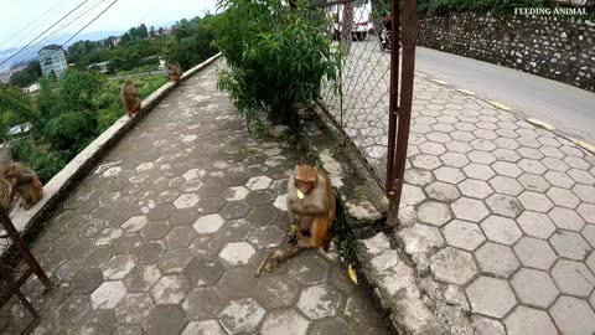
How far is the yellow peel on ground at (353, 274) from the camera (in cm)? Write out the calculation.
Opposite edges: (348, 263), (356, 284)
Actual span ≈ 17.3 cm
Apparent span = √((356 − 348)² + (284 − 263)²) = 22 px
Focal length ≈ 360 px
Depth = focal length × actual span ÷ apparent span = 360 × 17.3 ÷ 22 = 283.1 cm
